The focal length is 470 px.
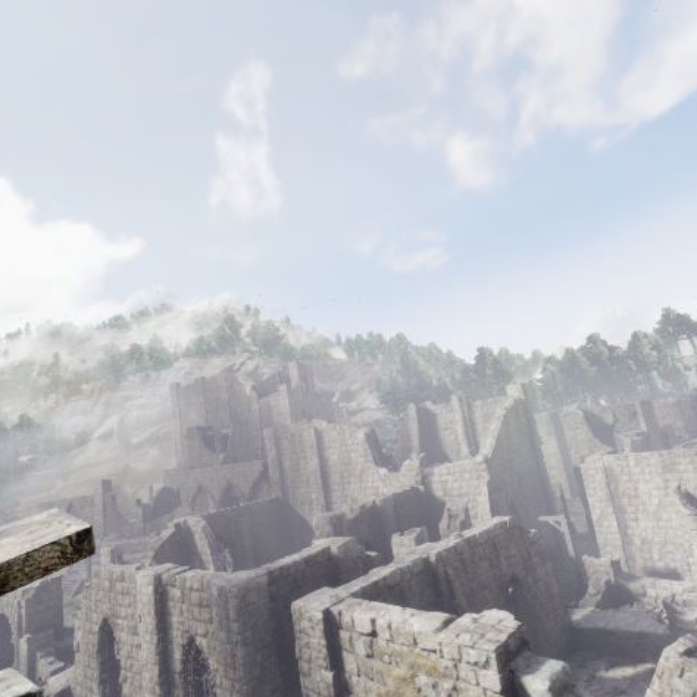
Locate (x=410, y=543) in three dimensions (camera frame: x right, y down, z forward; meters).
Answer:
(2.79, 9.11, 21.95)

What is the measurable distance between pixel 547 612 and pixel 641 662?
139 inches

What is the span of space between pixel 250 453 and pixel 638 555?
38.9 metres

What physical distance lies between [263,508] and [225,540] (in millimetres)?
4495

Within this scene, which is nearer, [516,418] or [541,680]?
[541,680]

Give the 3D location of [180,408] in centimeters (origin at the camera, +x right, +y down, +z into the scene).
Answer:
(-2702, 996, 7356)

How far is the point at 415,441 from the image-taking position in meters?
43.0

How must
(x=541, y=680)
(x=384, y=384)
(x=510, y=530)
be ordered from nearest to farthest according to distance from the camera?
1. (x=541, y=680)
2. (x=510, y=530)
3. (x=384, y=384)

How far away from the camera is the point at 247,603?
567 inches

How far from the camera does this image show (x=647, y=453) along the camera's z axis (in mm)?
27434

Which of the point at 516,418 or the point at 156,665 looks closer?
the point at 156,665

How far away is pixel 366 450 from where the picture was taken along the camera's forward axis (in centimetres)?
3636

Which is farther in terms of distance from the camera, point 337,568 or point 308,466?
point 308,466

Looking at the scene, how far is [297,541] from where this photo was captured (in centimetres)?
4031

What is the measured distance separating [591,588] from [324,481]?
20.1 m

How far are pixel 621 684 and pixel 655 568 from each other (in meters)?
11.5

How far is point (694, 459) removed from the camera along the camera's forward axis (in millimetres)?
26035

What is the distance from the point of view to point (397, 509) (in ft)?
99.9

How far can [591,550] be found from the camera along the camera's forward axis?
3618 cm

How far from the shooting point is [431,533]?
32.3m

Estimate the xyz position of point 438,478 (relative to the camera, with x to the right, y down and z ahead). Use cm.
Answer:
(604, 907, 3254)

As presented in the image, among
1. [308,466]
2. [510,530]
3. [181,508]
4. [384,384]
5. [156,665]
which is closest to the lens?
[156,665]

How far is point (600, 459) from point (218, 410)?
54915 mm
